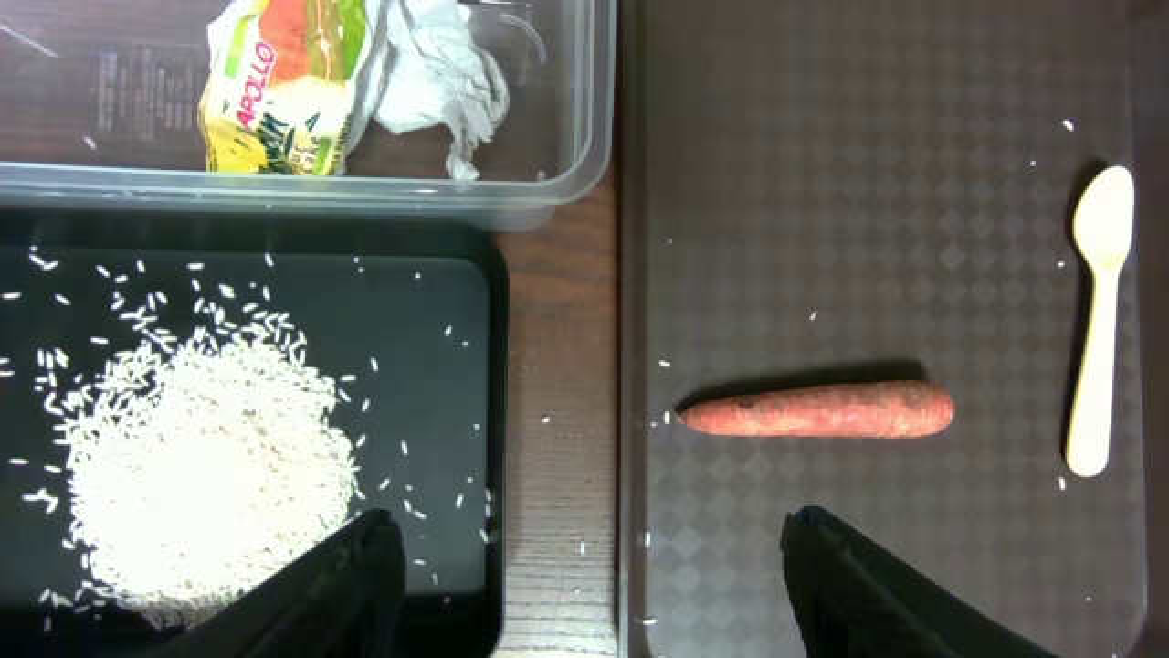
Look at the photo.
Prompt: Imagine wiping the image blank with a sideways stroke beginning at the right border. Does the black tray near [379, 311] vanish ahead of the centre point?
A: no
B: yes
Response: A

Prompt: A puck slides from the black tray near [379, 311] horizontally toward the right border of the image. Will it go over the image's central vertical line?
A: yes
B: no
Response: A

